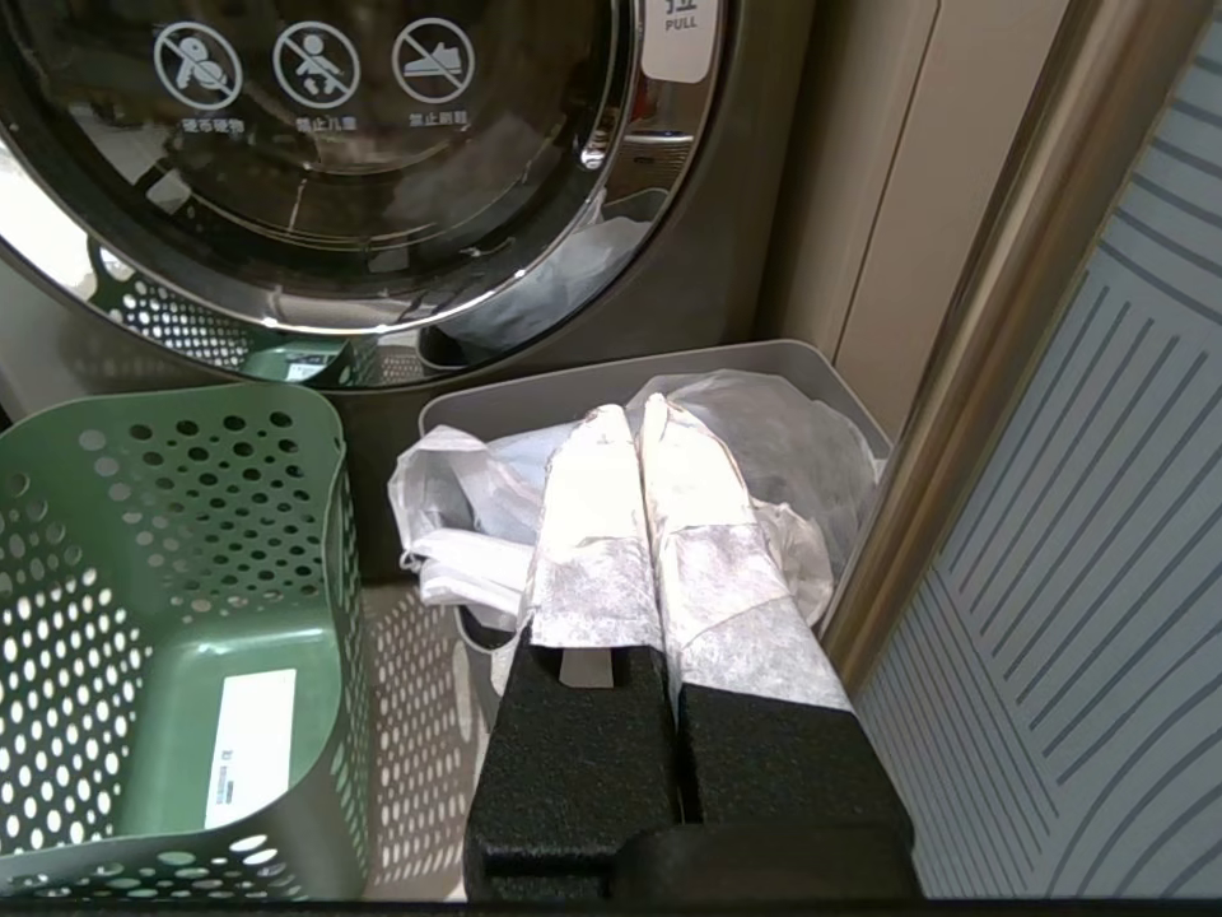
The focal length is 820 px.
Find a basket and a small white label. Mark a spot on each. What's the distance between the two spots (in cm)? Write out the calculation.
Basket: at (143, 645), depth ~ 80.3 cm
Small white label: at (256, 696), depth ~ 81.4 cm
Offset in the image plane ~ 12.0 cm
Depth offset = 81.4 - 80.3 = 1.1 cm
Total distance = sqrt(offset in the image plane**2 + depth offset**2) = sqrt(12.0**2 + 1.1**2) = 12.1 cm
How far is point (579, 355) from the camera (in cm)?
70.8
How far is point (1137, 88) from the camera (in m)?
0.24
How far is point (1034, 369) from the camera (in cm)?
31.5
